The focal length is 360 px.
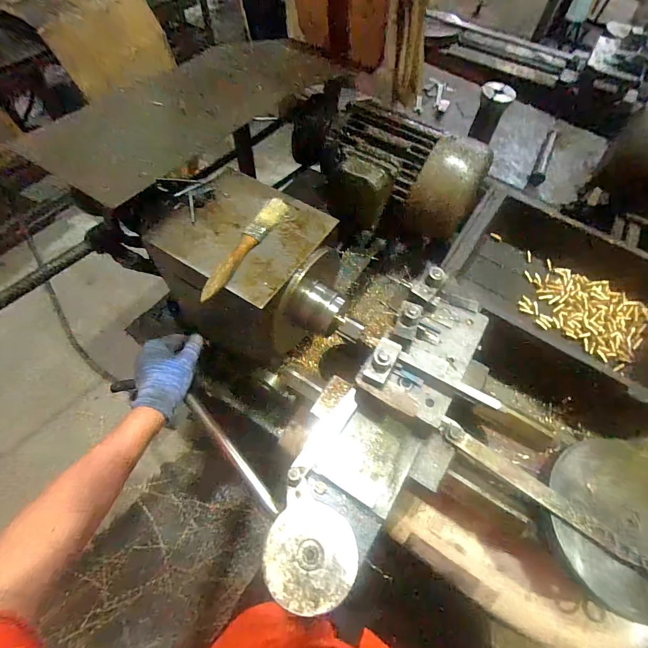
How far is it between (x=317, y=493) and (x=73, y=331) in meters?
1.723

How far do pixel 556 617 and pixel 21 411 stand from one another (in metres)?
1.653

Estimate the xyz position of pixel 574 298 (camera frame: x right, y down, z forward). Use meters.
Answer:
(0.494, -0.051, 0.702)

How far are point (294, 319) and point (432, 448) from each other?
0.781 ft

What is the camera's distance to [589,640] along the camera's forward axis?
0.449 meters

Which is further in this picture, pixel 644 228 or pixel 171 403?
pixel 644 228

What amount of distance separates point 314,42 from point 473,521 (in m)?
0.927

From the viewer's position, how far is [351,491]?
0.412 m

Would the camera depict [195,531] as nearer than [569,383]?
No

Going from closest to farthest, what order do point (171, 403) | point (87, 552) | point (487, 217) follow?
point (171, 403), point (487, 217), point (87, 552)

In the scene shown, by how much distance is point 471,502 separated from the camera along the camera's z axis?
52.3cm

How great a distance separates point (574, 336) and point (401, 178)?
0.439 m

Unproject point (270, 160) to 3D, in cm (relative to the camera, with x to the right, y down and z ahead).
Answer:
(-31.7, -97.4, 211.6)

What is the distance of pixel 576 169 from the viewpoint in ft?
2.602

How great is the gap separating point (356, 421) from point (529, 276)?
0.536 m

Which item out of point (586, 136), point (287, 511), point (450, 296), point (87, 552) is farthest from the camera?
point (87, 552)

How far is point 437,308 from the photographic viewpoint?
0.496 meters

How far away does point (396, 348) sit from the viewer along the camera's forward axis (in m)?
0.417

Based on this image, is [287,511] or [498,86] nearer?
[287,511]

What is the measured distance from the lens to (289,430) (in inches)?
23.41

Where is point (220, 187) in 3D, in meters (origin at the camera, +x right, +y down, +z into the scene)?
(-0.130, -0.172, 0.447)

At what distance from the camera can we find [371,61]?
69.5 centimetres

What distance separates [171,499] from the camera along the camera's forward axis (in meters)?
1.173
